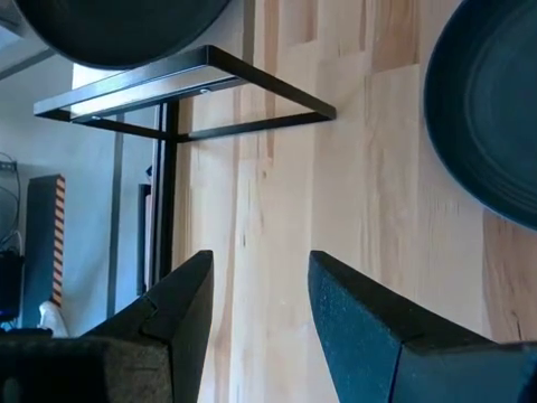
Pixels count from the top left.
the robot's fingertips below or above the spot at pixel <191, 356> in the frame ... above
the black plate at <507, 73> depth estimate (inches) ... 9.8
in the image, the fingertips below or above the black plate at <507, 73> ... below
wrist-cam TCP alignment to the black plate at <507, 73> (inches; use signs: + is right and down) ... [+7.1, -2.2]
